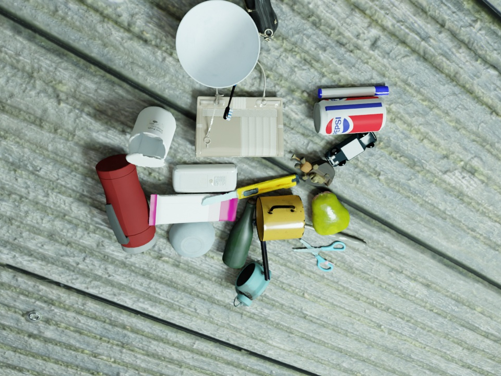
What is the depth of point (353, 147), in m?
1.00
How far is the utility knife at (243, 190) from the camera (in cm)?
104.2
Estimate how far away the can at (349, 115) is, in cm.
96.2
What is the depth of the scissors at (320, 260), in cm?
117.1
